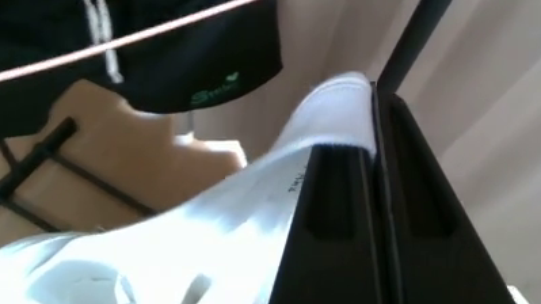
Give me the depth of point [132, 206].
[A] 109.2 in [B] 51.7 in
B
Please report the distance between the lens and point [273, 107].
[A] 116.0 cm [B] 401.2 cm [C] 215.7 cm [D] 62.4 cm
A
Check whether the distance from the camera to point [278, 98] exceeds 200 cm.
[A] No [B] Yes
A
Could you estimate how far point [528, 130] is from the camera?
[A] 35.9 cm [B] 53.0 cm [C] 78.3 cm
C
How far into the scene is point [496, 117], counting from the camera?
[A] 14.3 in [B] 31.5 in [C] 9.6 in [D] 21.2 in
B
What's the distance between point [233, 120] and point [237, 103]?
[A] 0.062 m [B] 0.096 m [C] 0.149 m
B
